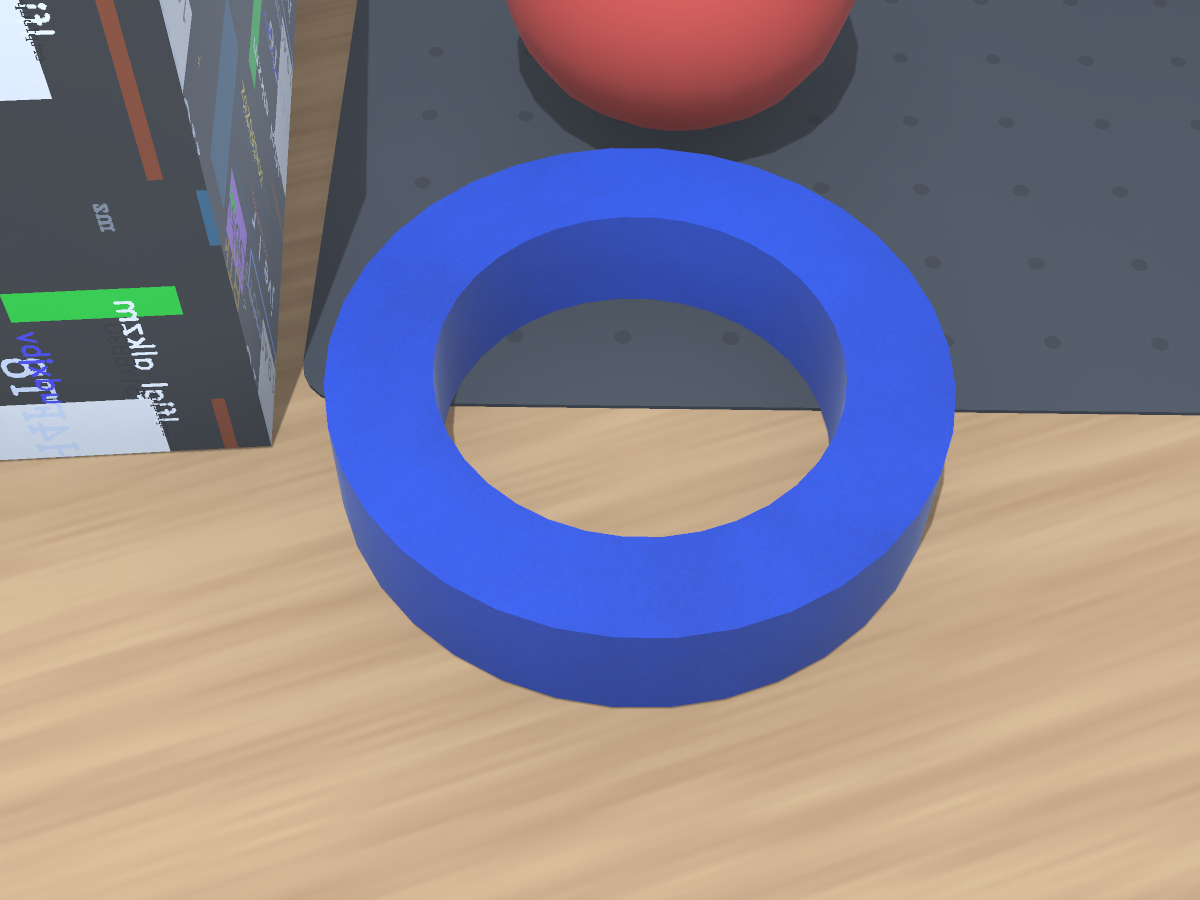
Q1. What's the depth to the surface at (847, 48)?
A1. 0.389m

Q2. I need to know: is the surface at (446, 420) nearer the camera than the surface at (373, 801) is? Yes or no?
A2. No

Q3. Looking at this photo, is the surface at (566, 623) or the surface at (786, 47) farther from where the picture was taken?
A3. The surface at (786, 47)

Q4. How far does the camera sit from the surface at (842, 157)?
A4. 0.366m

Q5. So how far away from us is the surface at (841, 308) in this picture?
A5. 0.307m

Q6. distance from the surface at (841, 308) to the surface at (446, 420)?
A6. 0.080m

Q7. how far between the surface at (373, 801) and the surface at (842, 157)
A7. 0.182m

